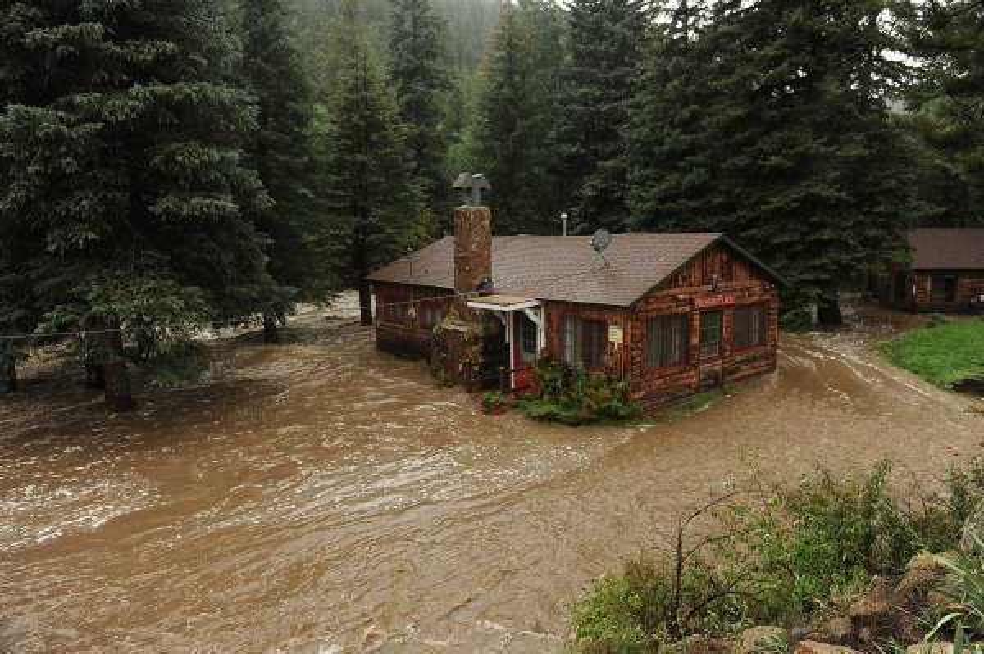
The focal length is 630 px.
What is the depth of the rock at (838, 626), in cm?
423.4
